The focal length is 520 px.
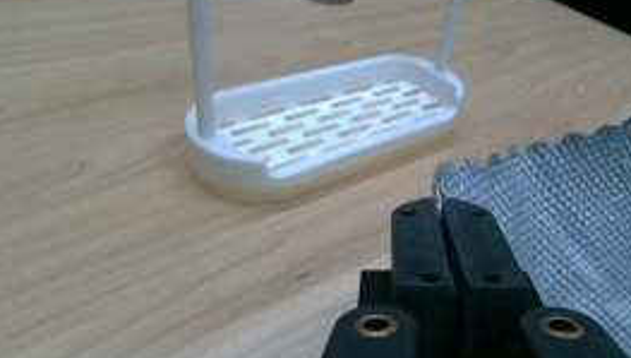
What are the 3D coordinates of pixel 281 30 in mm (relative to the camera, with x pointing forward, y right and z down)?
(414, -24, -113)

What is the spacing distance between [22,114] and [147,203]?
98mm

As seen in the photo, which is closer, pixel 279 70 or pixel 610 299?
pixel 610 299

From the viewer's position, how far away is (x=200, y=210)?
9.61 inches

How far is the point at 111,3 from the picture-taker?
1.368 ft

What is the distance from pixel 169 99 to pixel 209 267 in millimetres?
136

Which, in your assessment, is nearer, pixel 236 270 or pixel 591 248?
pixel 591 248

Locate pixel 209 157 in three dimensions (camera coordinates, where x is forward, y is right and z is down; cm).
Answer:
(24.0, -4.6, -0.9)

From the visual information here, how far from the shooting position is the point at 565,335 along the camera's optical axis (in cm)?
6.4

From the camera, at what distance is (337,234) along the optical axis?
238 millimetres

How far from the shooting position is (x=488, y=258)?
8.3 centimetres

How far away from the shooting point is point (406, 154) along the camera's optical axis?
0.29 m

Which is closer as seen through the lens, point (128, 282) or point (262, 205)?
point (128, 282)

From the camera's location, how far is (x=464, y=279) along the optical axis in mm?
78

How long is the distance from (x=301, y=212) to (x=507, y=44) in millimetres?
294

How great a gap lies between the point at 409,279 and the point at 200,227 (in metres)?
0.17

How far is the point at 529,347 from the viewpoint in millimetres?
64

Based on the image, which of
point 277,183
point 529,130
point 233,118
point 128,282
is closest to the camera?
point 128,282

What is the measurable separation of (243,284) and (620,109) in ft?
1.03

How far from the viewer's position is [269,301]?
20.5cm

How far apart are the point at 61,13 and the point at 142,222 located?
0.23 m

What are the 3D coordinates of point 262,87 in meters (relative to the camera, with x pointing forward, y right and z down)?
(0.289, -0.027, -0.048)

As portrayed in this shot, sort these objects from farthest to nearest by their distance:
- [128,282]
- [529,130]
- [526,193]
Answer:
[529,130]
[128,282]
[526,193]
